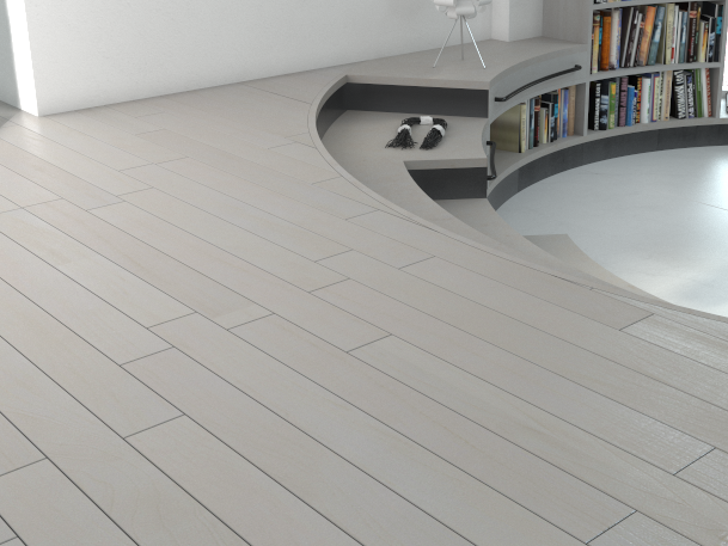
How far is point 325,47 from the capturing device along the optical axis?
514 centimetres

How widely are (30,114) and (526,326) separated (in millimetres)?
2734

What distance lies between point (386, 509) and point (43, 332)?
3.44ft

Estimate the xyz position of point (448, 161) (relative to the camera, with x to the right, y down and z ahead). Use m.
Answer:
(0.35, -0.45, 4.28)

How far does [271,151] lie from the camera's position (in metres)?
3.81

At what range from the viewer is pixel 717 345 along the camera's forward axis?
90.5 inches

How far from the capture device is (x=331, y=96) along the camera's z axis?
479 cm

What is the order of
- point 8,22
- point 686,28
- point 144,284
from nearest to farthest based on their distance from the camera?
point 144,284, point 8,22, point 686,28

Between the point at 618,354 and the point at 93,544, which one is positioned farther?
the point at 618,354

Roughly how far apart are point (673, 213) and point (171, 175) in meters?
2.68

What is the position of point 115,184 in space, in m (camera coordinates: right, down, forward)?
(-0.80, -0.29, 3.48)

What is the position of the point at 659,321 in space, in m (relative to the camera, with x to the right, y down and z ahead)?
(0.68, 0.11, 2.42)

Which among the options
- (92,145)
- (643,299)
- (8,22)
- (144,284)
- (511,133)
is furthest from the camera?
(511,133)

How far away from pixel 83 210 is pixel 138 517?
5.36 feet

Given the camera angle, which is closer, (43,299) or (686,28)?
(43,299)

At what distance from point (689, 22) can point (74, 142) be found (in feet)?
12.1

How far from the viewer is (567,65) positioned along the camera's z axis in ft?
18.3

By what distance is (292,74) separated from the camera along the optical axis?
16.5 ft

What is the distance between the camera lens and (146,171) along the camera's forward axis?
3606 millimetres

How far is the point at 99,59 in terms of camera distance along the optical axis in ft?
14.6

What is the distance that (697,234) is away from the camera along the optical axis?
4.86 m

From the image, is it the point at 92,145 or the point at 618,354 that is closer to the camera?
the point at 618,354

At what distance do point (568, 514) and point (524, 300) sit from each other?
86cm
